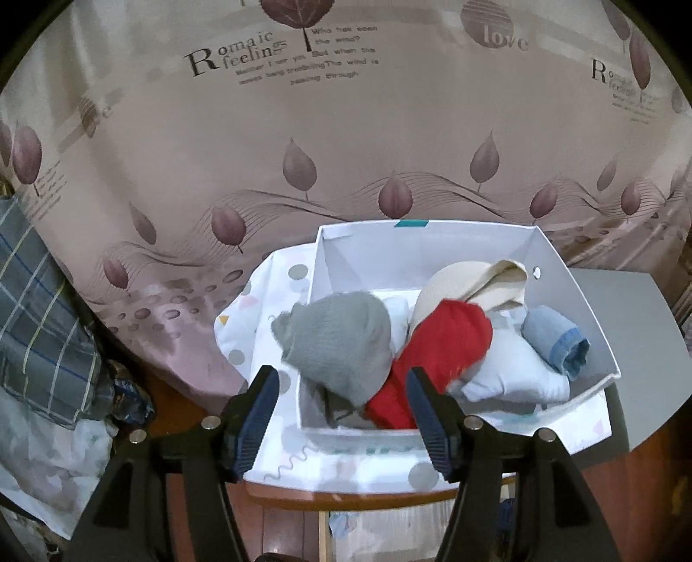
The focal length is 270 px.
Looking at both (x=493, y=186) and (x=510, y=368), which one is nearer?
(x=510, y=368)

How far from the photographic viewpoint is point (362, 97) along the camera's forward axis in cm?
27.5

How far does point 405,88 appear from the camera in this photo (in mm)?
259

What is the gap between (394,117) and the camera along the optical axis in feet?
0.976

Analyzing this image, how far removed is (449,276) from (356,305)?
0.137 m

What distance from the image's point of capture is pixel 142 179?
1.002 ft

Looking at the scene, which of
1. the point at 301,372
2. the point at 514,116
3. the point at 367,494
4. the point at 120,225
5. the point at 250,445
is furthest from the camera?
the point at 120,225

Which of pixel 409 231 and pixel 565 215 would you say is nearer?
pixel 409 231

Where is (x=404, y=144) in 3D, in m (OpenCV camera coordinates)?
(0.089, -0.221, 0.332)

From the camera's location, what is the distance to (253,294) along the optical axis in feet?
1.510

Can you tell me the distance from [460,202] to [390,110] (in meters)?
0.207

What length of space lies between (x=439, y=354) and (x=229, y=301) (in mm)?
468

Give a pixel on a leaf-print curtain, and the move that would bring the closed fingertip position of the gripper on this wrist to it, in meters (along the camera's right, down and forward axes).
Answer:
[260,151], offset (-0.122, -0.251, 0.207)

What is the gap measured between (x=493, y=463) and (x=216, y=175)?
449 mm

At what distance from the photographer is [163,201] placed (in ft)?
1.132

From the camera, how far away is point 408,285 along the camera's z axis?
1.202 feet

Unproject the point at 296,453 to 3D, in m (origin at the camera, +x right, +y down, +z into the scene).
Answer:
(-0.049, 0.164, 0.241)

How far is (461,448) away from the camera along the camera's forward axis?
0.066 m

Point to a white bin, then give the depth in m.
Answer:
(432,251), 0.322 m
